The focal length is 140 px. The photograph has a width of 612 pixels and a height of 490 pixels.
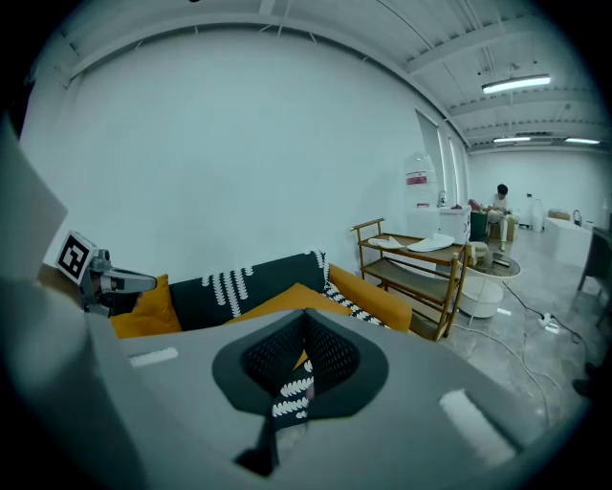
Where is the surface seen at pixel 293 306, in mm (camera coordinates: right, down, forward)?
(-69, 322, 654)

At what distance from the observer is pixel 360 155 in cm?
104.1

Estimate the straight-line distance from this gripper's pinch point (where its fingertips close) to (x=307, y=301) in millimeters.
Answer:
622

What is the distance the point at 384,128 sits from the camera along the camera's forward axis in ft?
3.659

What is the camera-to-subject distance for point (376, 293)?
602mm

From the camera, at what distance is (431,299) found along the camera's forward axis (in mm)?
565

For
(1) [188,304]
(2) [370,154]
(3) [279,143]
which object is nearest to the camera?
(1) [188,304]

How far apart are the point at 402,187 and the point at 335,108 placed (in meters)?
0.999

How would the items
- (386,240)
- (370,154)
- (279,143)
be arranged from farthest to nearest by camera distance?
(370,154) → (386,240) → (279,143)

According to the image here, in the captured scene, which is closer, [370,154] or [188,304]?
[188,304]

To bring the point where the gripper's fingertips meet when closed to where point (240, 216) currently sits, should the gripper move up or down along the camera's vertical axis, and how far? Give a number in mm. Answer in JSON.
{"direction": "up", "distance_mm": 186}

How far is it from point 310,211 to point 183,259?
84.5 cm

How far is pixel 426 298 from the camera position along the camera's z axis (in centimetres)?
58.8

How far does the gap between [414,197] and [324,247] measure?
0.895 meters

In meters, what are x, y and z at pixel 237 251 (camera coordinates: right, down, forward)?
(-0.415, 0.068, 0.805)

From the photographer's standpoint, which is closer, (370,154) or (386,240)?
(386,240)

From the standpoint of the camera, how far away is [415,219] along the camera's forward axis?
1064 millimetres

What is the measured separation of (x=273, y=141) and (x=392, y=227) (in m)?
1.275

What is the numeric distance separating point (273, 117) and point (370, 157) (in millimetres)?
840

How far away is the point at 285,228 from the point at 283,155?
462 millimetres

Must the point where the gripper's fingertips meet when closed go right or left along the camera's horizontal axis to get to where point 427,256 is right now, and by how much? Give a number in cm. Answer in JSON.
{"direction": "right", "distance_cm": 58.2}

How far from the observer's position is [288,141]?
0.815 meters

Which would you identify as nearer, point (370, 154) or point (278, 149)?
point (278, 149)

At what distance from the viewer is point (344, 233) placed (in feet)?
3.561

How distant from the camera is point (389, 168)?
1.198 m

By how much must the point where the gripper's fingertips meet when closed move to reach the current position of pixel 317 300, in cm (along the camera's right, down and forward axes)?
(5.8, 24.8, 56.7)

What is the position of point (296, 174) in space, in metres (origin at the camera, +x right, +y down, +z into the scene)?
(-0.068, -0.417, 0.875)
